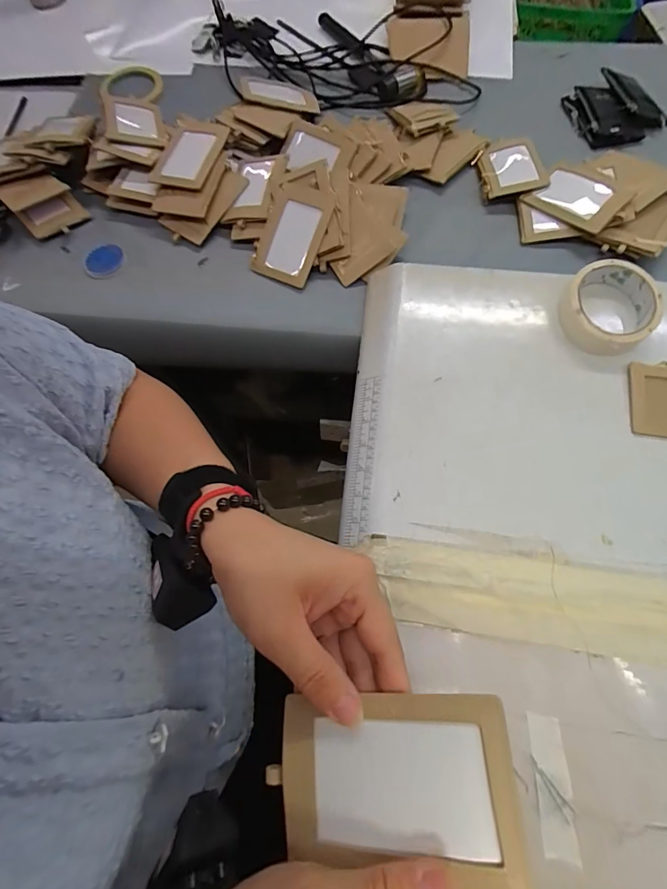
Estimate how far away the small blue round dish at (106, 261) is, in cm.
53.0
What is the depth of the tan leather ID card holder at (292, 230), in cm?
50.7
